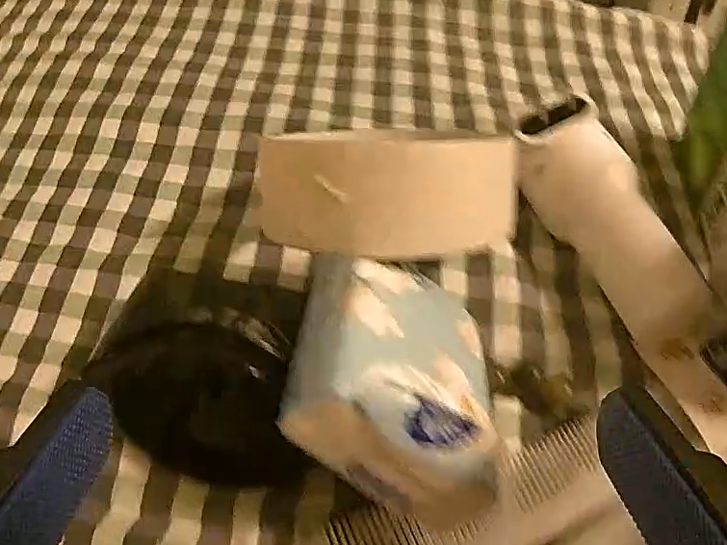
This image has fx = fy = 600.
If the photo is rotated 90 degrees clockwise, which ends up farther left: the white comb or the tape roll?
Answer:
the white comb
Suppose the white tube gets packed so it sits right over the white comb. In the photo, does the white tube move right or left?
Answer:
left
With a horizontal ruler's zero at the left edge of the photo, which has the larger reading, the tape roll or the white tube?
Answer:
the white tube
